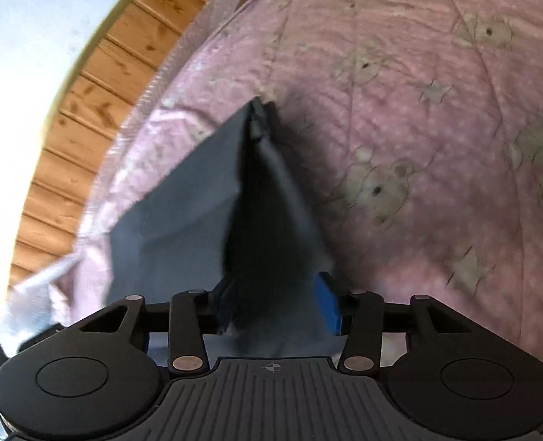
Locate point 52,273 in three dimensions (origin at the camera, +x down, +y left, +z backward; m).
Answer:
(0.138, 0.597, -0.608)

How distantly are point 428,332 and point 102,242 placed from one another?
2.030 feet

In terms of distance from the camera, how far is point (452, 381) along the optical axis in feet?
0.151

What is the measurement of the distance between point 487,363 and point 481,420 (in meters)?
0.018

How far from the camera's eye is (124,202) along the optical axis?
1.656ft

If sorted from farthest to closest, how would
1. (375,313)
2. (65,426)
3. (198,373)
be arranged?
(375,313) > (198,373) > (65,426)

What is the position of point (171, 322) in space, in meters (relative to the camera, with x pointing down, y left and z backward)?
(0.030, 0.030, -0.078)

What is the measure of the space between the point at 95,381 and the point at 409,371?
70 mm

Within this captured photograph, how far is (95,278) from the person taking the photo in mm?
506

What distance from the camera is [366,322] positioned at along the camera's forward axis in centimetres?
7.7

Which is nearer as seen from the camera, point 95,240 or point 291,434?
point 291,434

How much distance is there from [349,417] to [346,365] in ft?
0.055

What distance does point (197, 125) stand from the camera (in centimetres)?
39.9

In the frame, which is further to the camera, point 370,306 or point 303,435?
point 370,306

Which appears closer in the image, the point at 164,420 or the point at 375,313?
the point at 164,420

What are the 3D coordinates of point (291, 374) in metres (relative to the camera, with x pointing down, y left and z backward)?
(0.033, -0.004, -0.055)

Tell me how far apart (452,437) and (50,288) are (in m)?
0.884

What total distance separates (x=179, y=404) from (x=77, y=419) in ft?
0.077

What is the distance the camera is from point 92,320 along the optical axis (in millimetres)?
73

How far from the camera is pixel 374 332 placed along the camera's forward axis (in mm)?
72

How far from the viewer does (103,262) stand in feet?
1.629

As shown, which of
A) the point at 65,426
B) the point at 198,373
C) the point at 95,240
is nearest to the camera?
the point at 65,426

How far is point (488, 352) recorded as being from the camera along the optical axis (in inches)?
2.05
